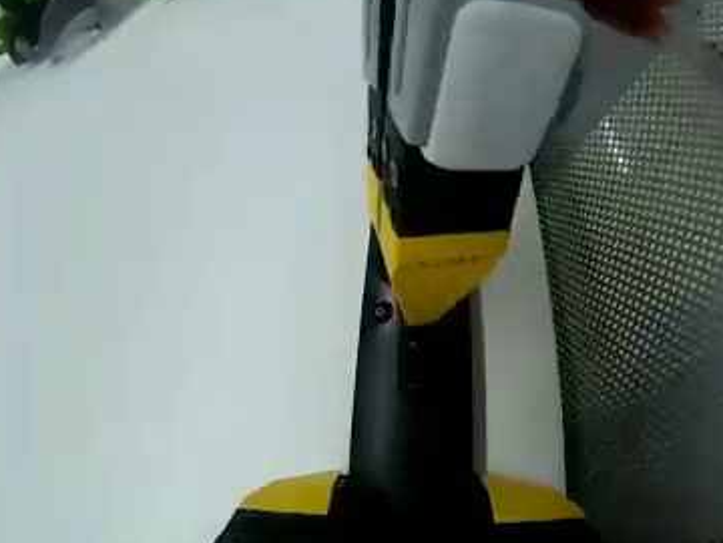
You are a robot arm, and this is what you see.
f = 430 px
[request] Which has more distance from the camera: the point at [223, 95] or the point at [103, 395]?
[reply] The point at [223, 95].
[request] Is the point at [177, 310] in excess of 10 cm from the lens?
[reply] Yes.
[request] I'd like to know the distance between the point at [91, 31] and the point at [103, 395]. Give it in cm. No need to be exact.
[reply] 49 cm.
[request] How far away from the viewer does the point at [81, 107] sit in cm? No need to be exact.
[reply] 29 cm.
[request] Camera-to-point at [239, 270] range in cm? No need to be exact.
[reply] 18 cm.
[request] Can you tell how far the point at [195, 67] is from the camera in cm? No need to be exact.
[reply] 29 cm.
[request] Tell me how far into the scene the point at [91, 31] sits, measured from the camera. Give it in cm. No need to be exact.
[reply] 40 cm.
